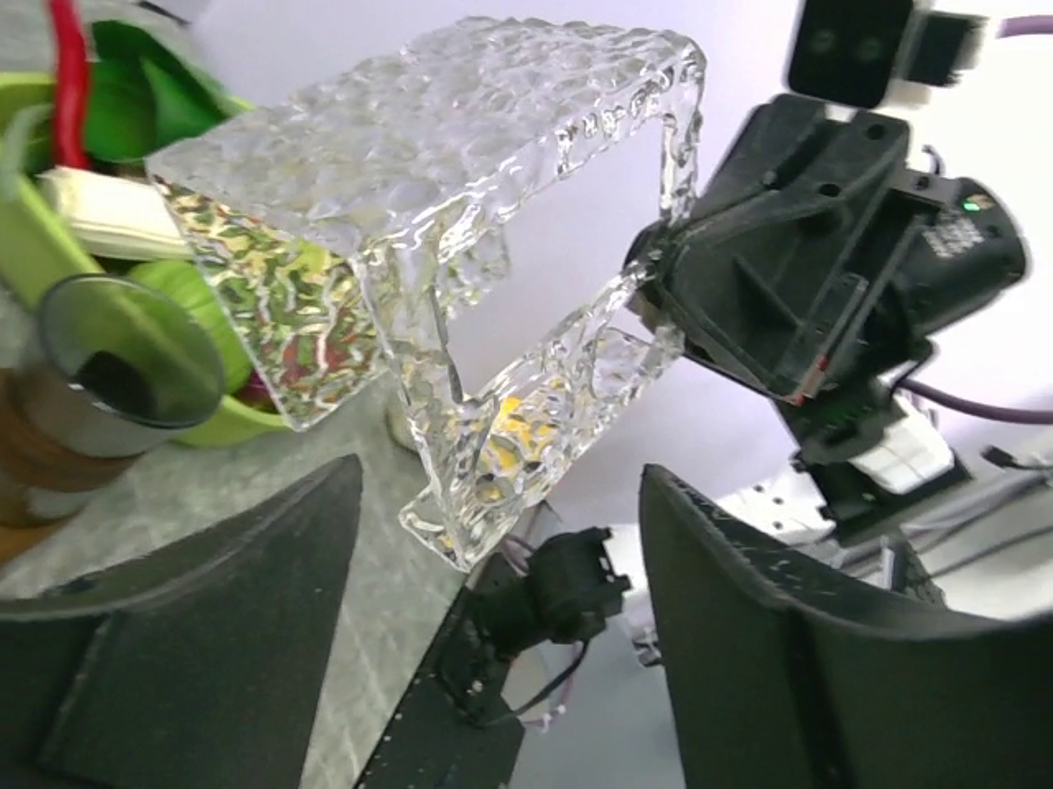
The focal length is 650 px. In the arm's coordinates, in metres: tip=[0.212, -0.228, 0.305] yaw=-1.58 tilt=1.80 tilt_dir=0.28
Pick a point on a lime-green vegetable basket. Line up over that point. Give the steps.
Lime-green vegetable basket: at (41, 253)
Spot straight below the gripper: (490, 480)
Offset right in the picture ~ -0.158 m
Offset up in the picture ~ 0.235 m
Picture right, in the arm's axes = (cos(yaw), sin(yaw)) = (cos(-1.58), sin(-1.58)) = (-0.009, -1.000)
Picture up, in the arm's axes = (-sin(yaw), cos(yaw)) = (1.000, -0.009)
Move = offset right * picture right + offset up * picture up = -0.158 * (-0.009, -1.000) + 0.235 * (1.000, -0.009) = (0.236, 0.156) m
Goal = tip + move = (0.212, -0.228) + (0.236, 0.156) = (0.448, -0.072) m
Distance to move = sqrt(0.236**2 + 0.156**2) = 0.283 m
Already lined up (within 0.02 m)? 0.283 >= 0.02, so no
